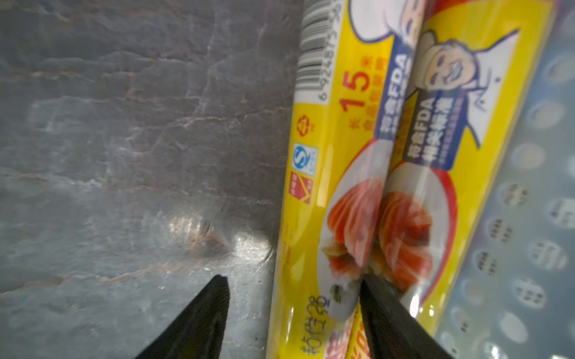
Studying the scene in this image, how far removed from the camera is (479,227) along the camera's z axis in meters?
0.087

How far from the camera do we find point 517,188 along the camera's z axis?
77mm

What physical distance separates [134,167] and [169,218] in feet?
0.090

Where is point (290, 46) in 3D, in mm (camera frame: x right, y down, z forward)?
(0, -53, 89)

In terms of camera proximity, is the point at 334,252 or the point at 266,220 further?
the point at 266,220

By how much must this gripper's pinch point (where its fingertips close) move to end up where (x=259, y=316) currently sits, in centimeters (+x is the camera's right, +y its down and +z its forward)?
(-1.9, 3.0, 2.7)

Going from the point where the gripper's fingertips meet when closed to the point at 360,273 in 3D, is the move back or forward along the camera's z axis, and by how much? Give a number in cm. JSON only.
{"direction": "back", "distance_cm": 1.7}

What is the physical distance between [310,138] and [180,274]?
0.320ft

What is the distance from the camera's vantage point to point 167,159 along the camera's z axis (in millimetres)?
92

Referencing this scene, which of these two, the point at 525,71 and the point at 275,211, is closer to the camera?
the point at 525,71

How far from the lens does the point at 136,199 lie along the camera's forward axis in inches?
3.70

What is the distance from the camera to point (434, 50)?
71mm

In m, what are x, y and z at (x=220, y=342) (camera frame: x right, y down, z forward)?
(-0.031, 0.070, 0.089)

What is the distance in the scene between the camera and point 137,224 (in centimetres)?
9.7

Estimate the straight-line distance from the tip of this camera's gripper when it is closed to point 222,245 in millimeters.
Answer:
41

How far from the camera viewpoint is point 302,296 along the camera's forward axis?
0.245ft

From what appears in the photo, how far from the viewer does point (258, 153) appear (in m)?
0.098

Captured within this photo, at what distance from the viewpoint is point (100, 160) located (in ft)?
0.287

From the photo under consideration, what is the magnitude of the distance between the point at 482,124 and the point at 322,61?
59 mm

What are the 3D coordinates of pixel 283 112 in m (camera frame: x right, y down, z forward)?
(-0.003, -0.028, 0.096)

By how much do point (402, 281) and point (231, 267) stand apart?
0.084 metres

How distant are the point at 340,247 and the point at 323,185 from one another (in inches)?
0.86

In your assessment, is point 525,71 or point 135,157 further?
point 135,157

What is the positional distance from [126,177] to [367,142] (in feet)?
0.338

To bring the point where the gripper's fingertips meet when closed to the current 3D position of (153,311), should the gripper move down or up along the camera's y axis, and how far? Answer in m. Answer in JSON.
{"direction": "down", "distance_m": 0.020}
